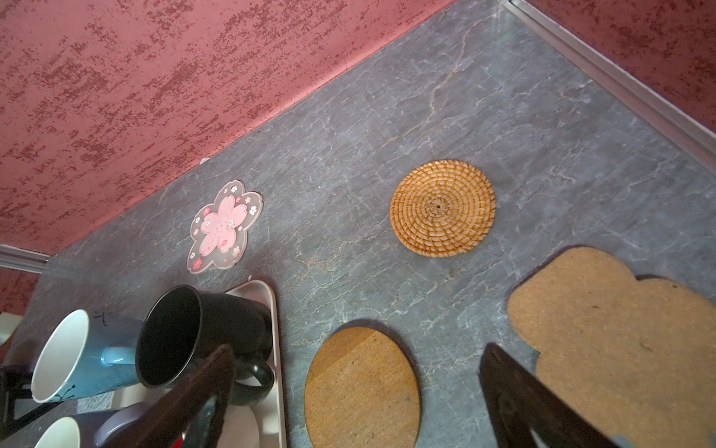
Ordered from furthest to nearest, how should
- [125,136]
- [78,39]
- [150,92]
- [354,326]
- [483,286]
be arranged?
[125,136]
[150,92]
[78,39]
[354,326]
[483,286]

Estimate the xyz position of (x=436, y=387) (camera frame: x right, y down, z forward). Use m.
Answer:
(0.070, 0.132, 0.211)

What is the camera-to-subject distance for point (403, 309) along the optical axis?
0.808 feet

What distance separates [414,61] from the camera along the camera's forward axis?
0.38m

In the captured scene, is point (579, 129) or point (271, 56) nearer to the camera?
point (579, 129)

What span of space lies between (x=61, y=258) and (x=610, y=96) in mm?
1059

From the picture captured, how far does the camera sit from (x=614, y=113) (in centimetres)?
23.7

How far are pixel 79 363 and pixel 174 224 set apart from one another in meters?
0.26

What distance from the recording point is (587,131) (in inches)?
9.47

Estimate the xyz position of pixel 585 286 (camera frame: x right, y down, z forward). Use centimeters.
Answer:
(17.9, 4.8, 19.3)

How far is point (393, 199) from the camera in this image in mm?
295

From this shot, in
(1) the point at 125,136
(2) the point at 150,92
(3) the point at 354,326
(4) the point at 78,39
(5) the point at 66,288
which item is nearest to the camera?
(3) the point at 354,326

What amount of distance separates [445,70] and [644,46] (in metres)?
0.20

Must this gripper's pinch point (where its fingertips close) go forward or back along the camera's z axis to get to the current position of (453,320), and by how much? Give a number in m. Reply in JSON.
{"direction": "forward", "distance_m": 0.130}

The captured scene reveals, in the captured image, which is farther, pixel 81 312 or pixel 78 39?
pixel 78 39

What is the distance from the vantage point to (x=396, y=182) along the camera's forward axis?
307 mm

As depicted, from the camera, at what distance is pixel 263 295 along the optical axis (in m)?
0.31

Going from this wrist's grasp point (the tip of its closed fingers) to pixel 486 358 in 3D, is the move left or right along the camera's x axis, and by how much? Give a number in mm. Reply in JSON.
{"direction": "right", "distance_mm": 48}

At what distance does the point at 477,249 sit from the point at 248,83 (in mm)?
446

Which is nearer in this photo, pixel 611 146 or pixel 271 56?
pixel 611 146

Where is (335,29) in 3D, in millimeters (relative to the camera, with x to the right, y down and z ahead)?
(-30, -291, 413)

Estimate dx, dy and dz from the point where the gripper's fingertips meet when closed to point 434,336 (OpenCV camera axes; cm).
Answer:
(7.2, 4.8, 13.1)

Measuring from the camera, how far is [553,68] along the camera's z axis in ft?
0.92

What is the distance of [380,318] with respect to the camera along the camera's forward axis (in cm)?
25.2

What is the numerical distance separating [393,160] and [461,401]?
0.24m

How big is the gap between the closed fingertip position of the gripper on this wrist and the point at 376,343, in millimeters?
150

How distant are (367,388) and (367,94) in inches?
14.32
